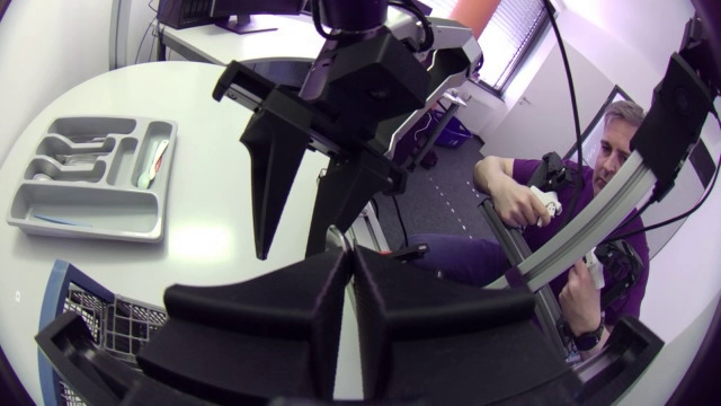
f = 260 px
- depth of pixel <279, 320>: 3.6cm
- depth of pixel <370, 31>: 17.1cm
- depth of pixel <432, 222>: 178.8cm
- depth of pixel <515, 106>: 301.9cm
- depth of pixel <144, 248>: 28.6cm
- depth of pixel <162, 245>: 30.6cm
